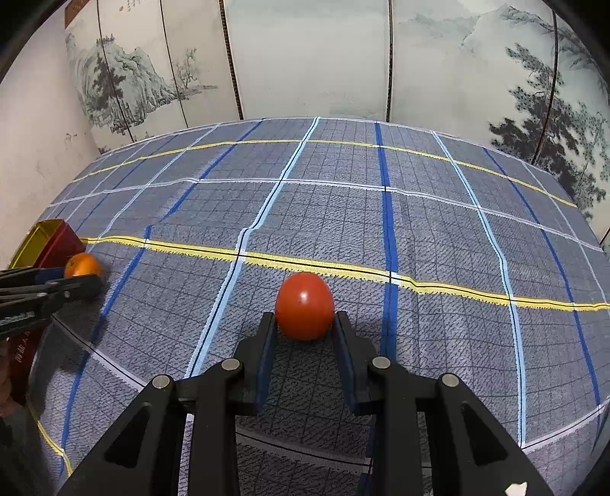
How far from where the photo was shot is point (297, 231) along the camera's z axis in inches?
6.99

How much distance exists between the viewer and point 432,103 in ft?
1.595

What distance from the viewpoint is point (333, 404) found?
0.099 metres

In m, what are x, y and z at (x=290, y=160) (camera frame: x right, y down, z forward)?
(-0.015, -0.116, 0.257)

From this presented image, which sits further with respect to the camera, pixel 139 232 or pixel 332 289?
pixel 139 232

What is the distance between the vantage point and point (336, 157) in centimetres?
25.4

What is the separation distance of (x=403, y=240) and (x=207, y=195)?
0.192 meters

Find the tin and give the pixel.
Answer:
[57,239]

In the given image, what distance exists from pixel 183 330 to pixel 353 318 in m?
0.105

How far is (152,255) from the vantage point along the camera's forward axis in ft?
0.571

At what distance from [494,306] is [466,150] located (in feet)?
0.948

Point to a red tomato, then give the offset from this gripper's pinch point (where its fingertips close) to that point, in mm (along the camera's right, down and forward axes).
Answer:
[304,305], offset (-1, -16, -26)

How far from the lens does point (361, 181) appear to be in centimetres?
21.7

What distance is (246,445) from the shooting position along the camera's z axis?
86mm

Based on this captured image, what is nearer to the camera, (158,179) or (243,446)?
(243,446)

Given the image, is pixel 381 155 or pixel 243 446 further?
pixel 381 155

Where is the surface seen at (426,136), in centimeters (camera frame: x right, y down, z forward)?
(19.9, -19.8, 30.4)

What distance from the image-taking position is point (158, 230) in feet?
0.641

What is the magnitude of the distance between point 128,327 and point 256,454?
0.406 feet
